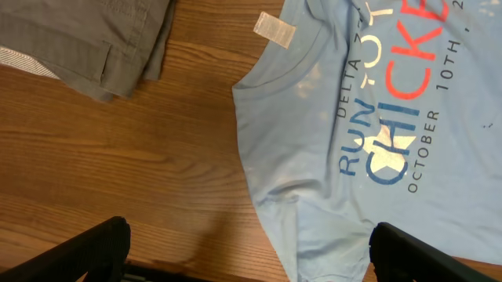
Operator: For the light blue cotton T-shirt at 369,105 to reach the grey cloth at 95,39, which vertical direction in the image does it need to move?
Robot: up
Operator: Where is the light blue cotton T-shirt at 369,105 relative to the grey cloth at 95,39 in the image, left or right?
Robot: right
